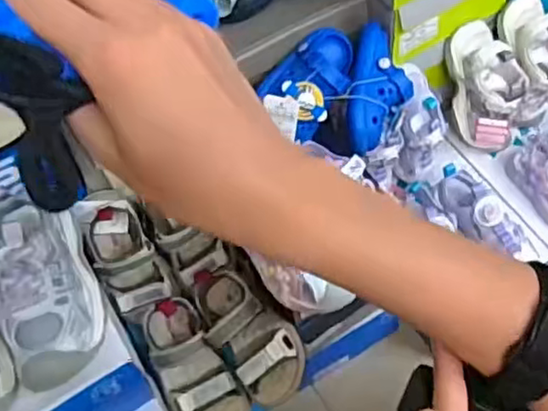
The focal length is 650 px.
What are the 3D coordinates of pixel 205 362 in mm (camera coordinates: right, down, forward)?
(-77, 183, 801)

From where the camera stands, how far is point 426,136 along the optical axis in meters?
0.918

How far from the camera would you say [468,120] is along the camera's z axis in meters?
1.000

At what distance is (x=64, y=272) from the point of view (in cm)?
68.7

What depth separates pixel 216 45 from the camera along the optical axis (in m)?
0.297

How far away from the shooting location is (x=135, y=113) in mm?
266

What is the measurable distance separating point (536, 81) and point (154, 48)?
2.711ft

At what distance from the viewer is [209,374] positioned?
2.624ft

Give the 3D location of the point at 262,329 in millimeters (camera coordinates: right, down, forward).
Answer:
(-9, 150, 819)

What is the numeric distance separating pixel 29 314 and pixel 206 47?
0.451 metres

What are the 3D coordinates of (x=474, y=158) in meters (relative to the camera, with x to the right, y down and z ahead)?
(0.324, -0.076, 1.015)

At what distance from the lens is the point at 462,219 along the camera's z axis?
36.07 inches

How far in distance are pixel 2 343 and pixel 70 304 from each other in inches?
2.84

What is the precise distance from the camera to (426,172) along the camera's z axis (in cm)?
99.0

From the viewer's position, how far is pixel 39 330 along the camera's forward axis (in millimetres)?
656
